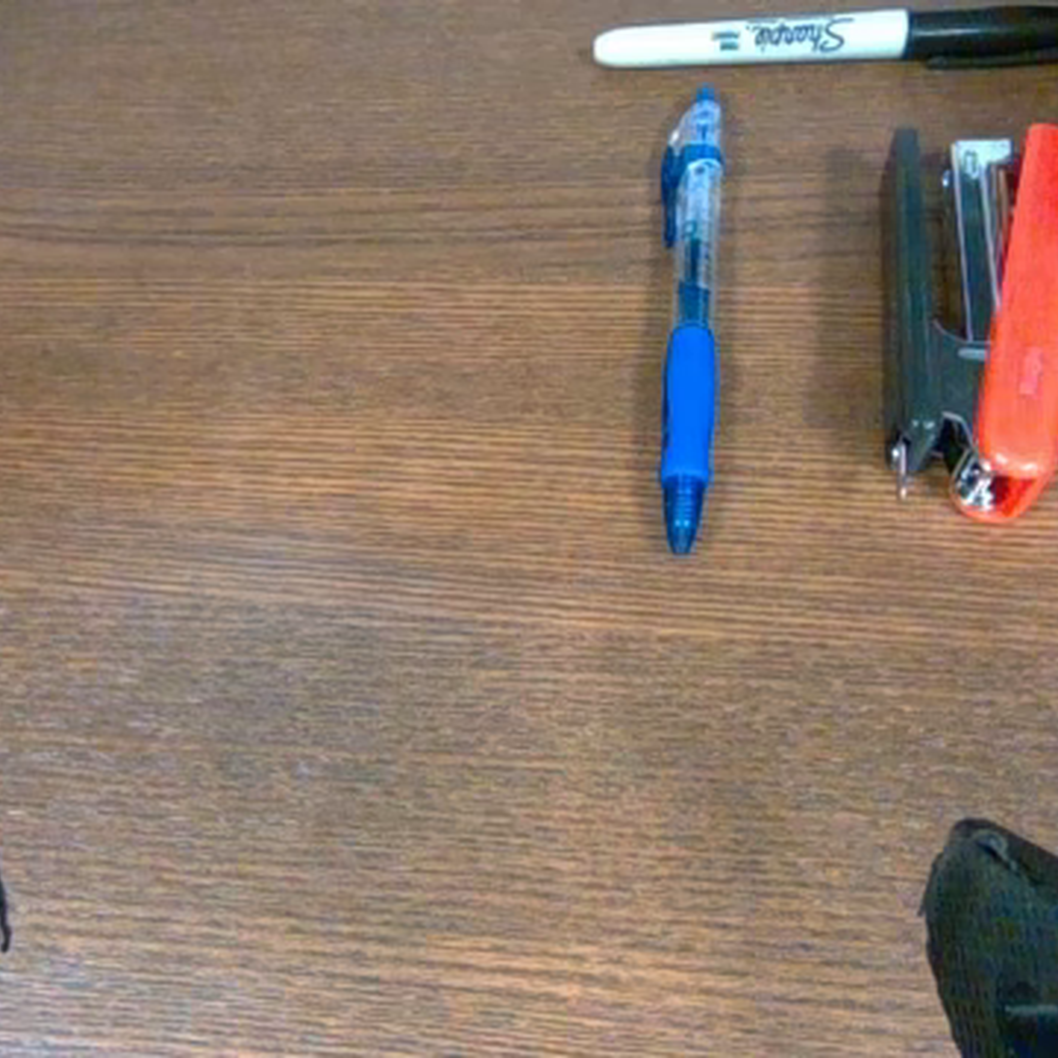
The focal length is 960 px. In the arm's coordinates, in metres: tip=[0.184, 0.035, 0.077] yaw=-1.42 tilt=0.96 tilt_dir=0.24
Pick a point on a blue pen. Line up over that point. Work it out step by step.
Blue pen: pixel (692, 160)
Where the gripper would land: (530, 951)
Gap right in the image ≈ 0.047 m
Gap up in the image ≈ 0.190 m
Image right, in the arm's axes = (cos(yaw), sin(yaw)) = (cos(-1.42), sin(-1.42)) = (0.150, -0.989)
Image up, in the arm's axes = (-sin(yaw), cos(yaw)) = (0.989, 0.150)
Move = gap right × image right + gap up × image up = 0.047 × (0.150, -0.989) + 0.190 × (0.989, 0.150) = (0.195, -0.018) m
Goal = tip + move = (0.184, 0.035) + (0.195, -0.018) = (0.379, 0.017) m
Length of the move = √(0.195² + (-0.018)²) = 0.196 m
Lined up before the move (within 0.02 m)? 0.196 ≥ 0.02, so no
